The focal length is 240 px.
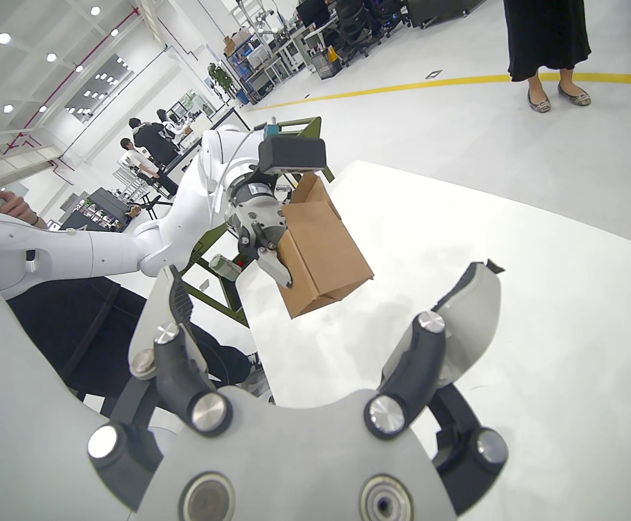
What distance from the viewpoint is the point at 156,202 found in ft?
11.44

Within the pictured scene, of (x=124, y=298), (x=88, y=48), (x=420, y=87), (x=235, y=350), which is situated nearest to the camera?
(x=124, y=298)

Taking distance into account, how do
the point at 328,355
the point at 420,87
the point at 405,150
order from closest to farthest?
the point at 328,355 → the point at 405,150 → the point at 420,87

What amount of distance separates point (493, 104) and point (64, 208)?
654.8cm

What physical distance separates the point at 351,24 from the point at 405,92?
1.73 m

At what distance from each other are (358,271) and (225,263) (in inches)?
33.51

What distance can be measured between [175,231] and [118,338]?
49.8 cm

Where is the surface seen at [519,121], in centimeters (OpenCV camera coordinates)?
(116.2, -68.4, 120.3)

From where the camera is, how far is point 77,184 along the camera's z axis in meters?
4.38

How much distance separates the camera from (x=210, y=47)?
434.8 cm

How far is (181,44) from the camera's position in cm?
457.7

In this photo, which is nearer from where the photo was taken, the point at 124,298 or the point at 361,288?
the point at 361,288

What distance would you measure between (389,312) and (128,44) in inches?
265.22

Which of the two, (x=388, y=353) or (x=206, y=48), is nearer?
(x=388, y=353)

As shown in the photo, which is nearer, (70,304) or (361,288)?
(361,288)

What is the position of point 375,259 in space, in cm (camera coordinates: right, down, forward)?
(15.0, 2.8, 52.7)

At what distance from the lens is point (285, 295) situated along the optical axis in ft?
0.92

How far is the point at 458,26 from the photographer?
225.9cm

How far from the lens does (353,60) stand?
11.077 ft

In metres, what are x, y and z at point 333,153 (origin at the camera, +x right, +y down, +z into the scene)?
(0.227, -0.830, 2.110)

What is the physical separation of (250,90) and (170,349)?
5441 mm

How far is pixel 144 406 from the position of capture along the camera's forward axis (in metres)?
0.07

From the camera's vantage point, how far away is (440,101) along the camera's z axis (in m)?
1.70
